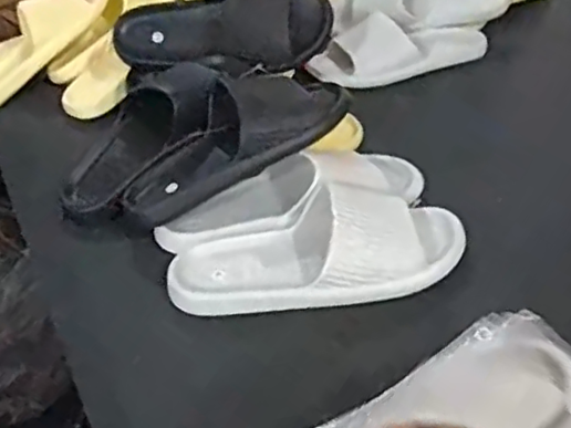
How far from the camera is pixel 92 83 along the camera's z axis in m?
0.972

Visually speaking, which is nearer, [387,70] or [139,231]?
[139,231]

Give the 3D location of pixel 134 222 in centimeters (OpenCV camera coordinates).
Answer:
(-15.7, 0.9, 72.1)

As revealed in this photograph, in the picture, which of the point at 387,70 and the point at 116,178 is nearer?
the point at 116,178

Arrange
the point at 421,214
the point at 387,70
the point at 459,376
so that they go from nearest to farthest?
1. the point at 459,376
2. the point at 421,214
3. the point at 387,70

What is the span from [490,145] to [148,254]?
0.646 m

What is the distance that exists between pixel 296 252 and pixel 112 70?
45.9 centimetres

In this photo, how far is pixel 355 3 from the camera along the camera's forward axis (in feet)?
3.627

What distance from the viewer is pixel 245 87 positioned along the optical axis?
73.1cm

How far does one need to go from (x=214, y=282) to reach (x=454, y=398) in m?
0.277

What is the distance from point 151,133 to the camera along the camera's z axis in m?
0.771

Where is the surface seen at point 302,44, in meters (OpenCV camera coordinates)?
(0.023, -0.221, 0.895)

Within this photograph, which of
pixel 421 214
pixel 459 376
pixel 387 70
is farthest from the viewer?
pixel 387 70

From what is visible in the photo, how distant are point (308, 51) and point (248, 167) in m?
0.257

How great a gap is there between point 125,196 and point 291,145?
0.190 meters

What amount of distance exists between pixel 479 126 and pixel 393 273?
0.558 m

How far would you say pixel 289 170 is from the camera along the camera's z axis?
773 millimetres

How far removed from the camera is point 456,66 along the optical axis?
107.4cm

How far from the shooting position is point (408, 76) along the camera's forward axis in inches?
39.72

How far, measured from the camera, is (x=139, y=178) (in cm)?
75.8

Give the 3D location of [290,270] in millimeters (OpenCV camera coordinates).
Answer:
(5, 53, 651)

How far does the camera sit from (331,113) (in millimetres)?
726
